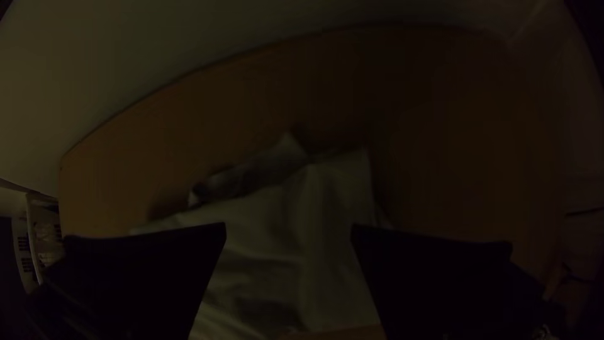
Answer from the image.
Question: i need the depth for the spot at (305,111)
Reply in plain English.
Answer: I'd estimate 27.3 cm.

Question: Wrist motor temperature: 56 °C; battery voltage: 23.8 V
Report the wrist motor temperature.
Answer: The wrist motor temperature is 56 °C.

Question: Taking 10 cm as the threshold, is the point at (295,252) beyond it from the camera? Yes or no?
Answer: Yes

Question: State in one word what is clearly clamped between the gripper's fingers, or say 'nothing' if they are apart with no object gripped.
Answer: Nothing

Question: Camera distance of the spot at (237,181)? Reply in plain English.
Answer: Close to 25.7 cm.

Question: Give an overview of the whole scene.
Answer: The view is very dim and shows a pale, rumpled piece of fabric lying on a brownish-orange surface with a curved-looking edge. Two dark gripper fingers reach in from the lower left and lower right. A pale area lies beyond the surface, and a light-coloured object with slots is partly visible at the left edge.

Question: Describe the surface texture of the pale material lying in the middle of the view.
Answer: Soft folds and wrinkles

